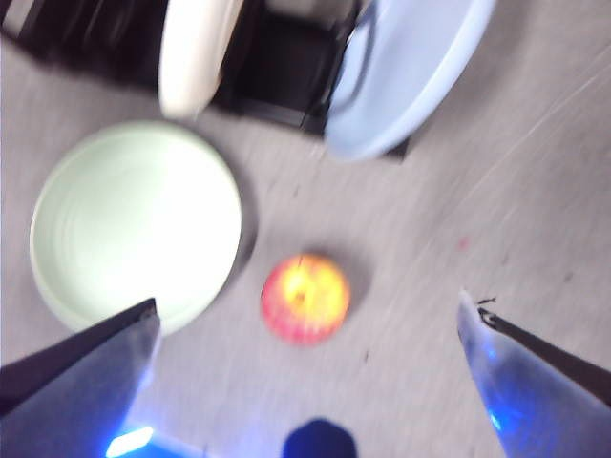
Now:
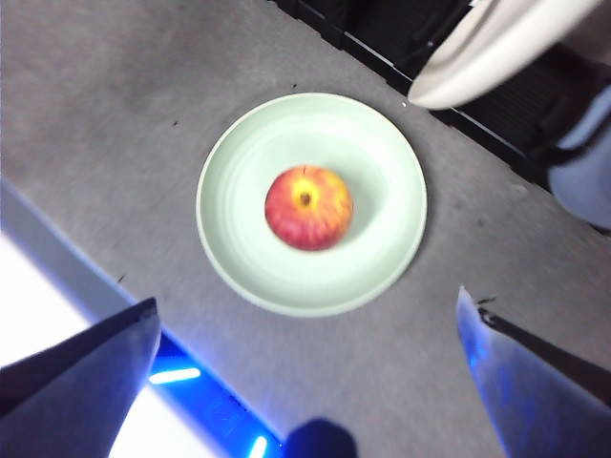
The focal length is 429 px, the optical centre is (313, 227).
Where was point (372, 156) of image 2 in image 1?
[183, 169]
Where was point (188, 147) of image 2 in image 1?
[20, 225]
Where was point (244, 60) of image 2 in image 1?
[45, 128]
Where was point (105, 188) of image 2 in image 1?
out of view
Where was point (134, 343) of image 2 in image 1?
on the gripper
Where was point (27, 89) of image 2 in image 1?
out of view
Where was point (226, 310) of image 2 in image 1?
hidden
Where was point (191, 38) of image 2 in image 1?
out of view
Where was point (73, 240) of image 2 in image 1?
out of view
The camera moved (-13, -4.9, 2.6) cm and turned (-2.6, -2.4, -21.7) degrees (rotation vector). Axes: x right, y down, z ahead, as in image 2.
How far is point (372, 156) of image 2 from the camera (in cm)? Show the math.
Same point in image 1: (183, 169)
Lens distortion: small
Without the rotation = (183, 169) rotated by (2.6, 2.4, 21.7) degrees = (235, 109)
Disparity in x = 235 − 372 = -137 px
Pixels from centre = 235 − 313 = -78 px
Depth = (focal length × move right − pixels from centre × move ahead) / disparity = (429 × (-13) − (-78) × 2.6) / (-137) = (-5577 − (-202.8)) / (-137) = -5374.2 / (-137) = 39.2 cm
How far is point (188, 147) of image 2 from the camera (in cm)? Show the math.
Same point in image 1: (20, 225)
Lens distortion: small
Without the rotation = (20, 225) rotated by (2.6, 2.4, 21.7) degrees = (68, 103)
Disparity in x = 68 − 188 = -120 px
Pixels from centre = 68 − 313 = -245 px
Depth = (focal length × move right − pixels from centre × move ahead) / disparity = (429 × (-13) − (-245) × 2.6) / (-120) = (-5577 − (-637)) / (-120) = -4940 / (-120) = 41.2 cm
